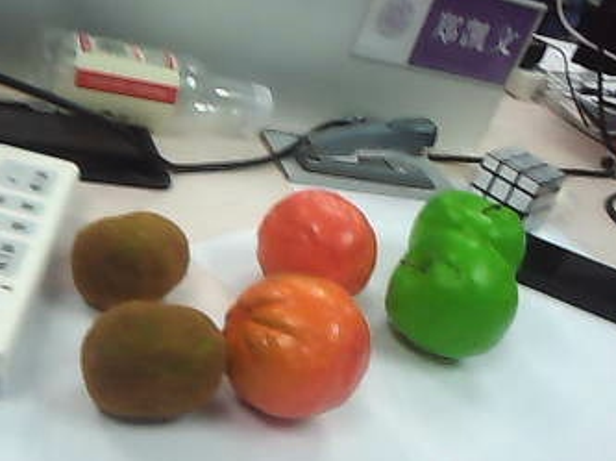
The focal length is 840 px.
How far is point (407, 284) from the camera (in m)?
0.520
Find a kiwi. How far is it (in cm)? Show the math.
Position in the image: (150, 356)
Edge pixels: (82, 360), (224, 360)
Span in pixels = 224 - 82 = 142 px
True span: about 6.7 cm
Distance from the camera = focal length * true span / span in pixels = 840 * 6.7 / 142 = 39.6 cm
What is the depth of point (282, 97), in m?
0.781
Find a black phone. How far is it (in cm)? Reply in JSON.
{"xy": [591, 286], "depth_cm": 68.0}
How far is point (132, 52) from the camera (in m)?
0.666
